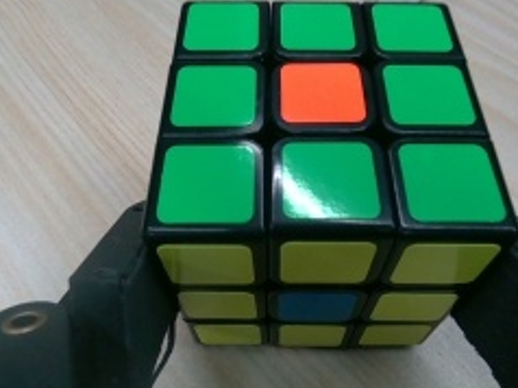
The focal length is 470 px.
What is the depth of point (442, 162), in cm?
6.7
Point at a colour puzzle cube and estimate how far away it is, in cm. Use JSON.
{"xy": [331, 214], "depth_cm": 6.3}
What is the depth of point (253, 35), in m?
0.081
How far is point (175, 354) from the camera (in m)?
0.116
